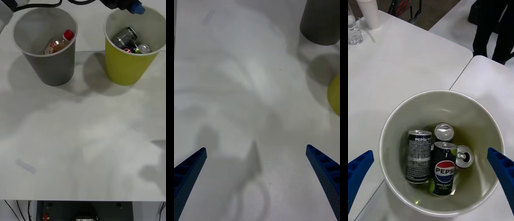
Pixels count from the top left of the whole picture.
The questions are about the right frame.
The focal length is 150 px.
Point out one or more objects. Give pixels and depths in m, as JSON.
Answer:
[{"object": "can", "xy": [444, 132], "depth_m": 0.360}]

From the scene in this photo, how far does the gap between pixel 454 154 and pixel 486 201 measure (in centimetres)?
20.2

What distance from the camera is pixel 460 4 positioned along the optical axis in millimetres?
2298

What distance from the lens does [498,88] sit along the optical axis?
0.575m

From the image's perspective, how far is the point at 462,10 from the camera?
222.7 cm

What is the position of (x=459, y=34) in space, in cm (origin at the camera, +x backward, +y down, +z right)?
(-196.0, -100.5, 38.2)

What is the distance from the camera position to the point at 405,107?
11.16 inches

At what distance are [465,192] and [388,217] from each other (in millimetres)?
234

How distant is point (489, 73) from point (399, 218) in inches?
23.12

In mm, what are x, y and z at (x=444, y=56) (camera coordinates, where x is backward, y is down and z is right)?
(-649, -236, 59)

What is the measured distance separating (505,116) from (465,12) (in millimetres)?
2247

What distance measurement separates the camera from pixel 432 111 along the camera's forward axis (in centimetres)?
33.7

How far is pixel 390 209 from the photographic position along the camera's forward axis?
384 millimetres

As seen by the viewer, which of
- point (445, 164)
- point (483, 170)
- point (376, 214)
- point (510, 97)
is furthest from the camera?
point (510, 97)

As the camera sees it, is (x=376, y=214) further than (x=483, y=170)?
Yes

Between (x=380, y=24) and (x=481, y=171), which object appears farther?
(x=380, y=24)

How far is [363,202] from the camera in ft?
1.279

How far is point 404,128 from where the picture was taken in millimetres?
323
